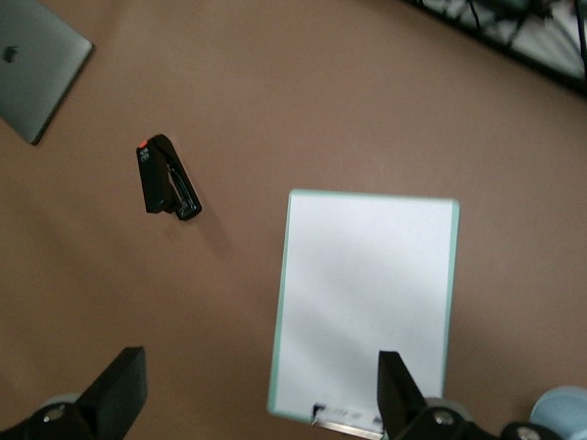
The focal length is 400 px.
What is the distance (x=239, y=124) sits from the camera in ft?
1.913

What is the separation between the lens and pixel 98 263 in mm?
644

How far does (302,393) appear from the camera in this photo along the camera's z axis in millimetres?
531

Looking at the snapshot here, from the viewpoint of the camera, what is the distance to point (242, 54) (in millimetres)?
589

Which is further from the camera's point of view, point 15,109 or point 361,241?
point 15,109

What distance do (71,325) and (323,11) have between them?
0.633m

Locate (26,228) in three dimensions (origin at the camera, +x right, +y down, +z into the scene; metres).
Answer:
(-0.477, 0.015, 0.695)

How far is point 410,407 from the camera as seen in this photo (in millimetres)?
114

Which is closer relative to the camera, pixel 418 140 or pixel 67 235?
pixel 418 140

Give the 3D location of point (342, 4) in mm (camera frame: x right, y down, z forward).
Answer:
(69, -302, 548)

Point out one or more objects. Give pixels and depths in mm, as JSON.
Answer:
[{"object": "blue cup", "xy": [573, 417], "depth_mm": 386}]

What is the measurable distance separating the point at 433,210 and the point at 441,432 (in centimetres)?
42.6

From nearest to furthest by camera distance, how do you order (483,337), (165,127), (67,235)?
1. (483,337)
2. (165,127)
3. (67,235)

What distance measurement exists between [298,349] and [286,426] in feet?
0.349

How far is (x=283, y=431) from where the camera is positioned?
0.538 m

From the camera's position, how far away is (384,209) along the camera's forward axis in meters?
0.514

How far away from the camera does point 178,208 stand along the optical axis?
1.854 ft

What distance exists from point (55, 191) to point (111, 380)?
2.194 ft
